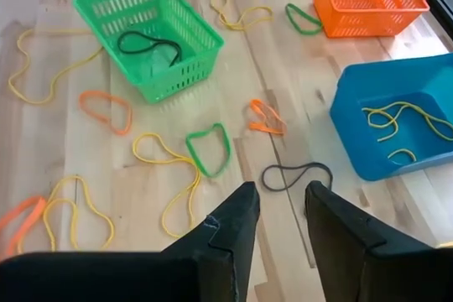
Question: Pushing it toward the image centre, which direction does the blue basket located at column 442, row 83 go: left or right?
Answer: Left

Question: Which side edge of the frame is the blue basket located at column 442, row 83 farthest from: left or right?
Answer: Left

